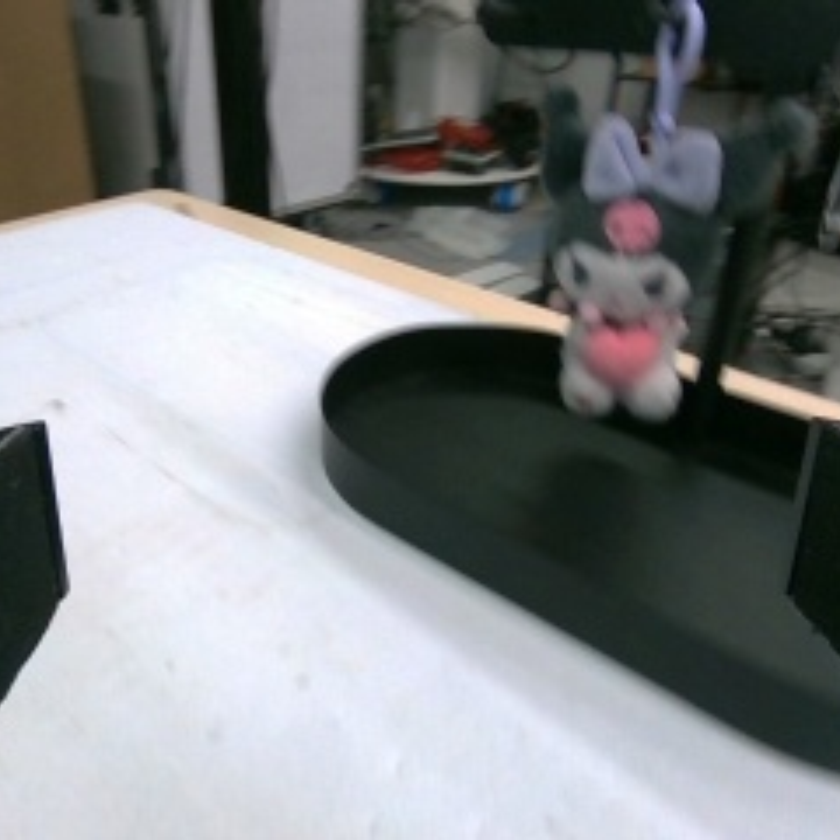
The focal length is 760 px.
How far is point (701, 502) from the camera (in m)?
0.320
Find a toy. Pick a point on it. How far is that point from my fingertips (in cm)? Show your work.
Where the fingertips would meet: pixel (399, 463), depth ≈ 11.2 cm
Toy: pixel (645, 208), depth ≈ 27.7 cm
Ahead = object depth - fingertip depth = 27.7 - 11.2 = 16.5 cm
Right of the fingertips ≈ 10.3 cm
Down from the fingertips ≈ -8.3 cm
Straight-line distance = √(ahead² + right² + down²) = √(16.5² + 10.3² + (-8.3)²) = 21.1 cm
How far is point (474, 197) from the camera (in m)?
3.012
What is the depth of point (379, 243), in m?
2.577
